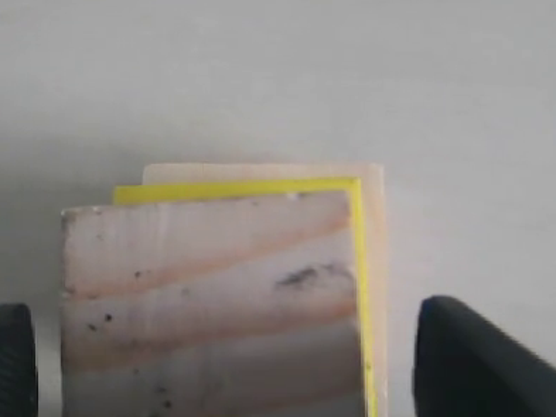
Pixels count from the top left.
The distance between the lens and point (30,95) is 12.1 inches.
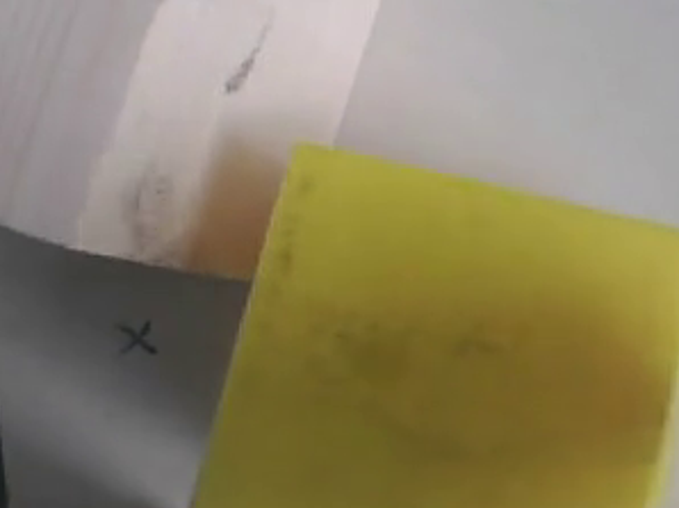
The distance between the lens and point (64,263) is 9.4 inches.
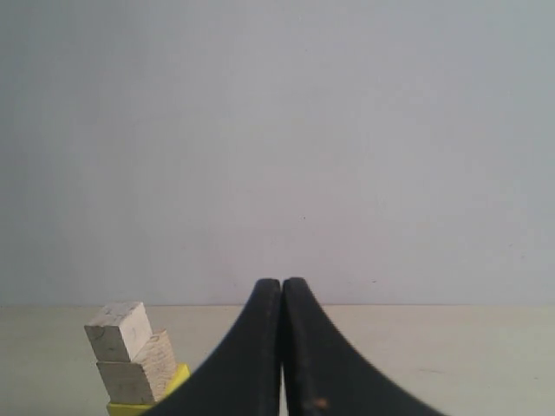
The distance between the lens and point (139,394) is 15.8 inches.
